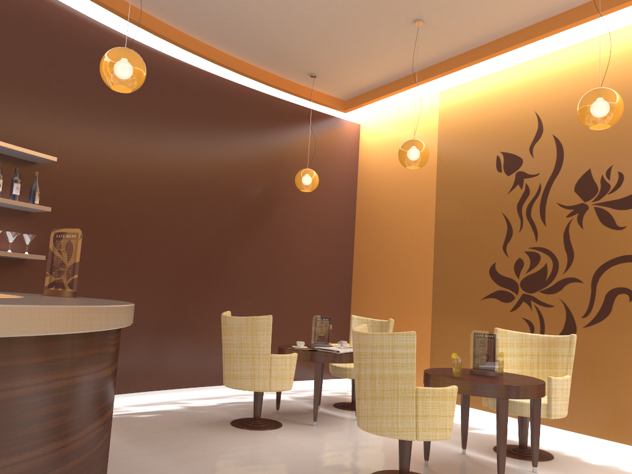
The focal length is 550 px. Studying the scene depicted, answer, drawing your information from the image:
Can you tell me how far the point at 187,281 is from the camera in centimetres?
622

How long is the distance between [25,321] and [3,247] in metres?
3.35

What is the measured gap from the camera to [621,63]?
5.10 meters

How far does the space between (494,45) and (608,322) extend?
9.84 feet

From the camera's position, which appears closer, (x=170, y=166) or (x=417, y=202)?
(x=170, y=166)

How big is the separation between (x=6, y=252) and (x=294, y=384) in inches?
160

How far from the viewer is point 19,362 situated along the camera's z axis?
1805 mm

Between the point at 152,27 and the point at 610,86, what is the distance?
4571mm

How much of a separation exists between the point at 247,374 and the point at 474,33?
13.4 ft

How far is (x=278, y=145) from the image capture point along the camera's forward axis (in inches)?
284

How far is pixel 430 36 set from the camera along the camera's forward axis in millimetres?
5778

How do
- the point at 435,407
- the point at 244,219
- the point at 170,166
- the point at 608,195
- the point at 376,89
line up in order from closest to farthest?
the point at 435,407, the point at 608,195, the point at 170,166, the point at 244,219, the point at 376,89

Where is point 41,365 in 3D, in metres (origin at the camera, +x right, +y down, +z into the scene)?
(-0.95, 0.44, 1.89)

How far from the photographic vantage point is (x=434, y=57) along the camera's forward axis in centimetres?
626

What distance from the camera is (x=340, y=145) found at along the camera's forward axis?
310 inches

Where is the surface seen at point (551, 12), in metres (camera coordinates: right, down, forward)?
(2.23, -2.12, 5.18)

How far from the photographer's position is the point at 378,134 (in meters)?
7.78

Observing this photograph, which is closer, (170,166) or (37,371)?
(37,371)

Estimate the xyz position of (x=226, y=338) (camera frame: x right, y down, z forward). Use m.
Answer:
(-0.80, 0.91, 4.93)

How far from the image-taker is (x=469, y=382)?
12.3 ft

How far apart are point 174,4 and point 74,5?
948mm

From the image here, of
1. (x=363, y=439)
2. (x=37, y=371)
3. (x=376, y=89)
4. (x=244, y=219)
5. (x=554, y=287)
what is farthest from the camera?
(x=376, y=89)
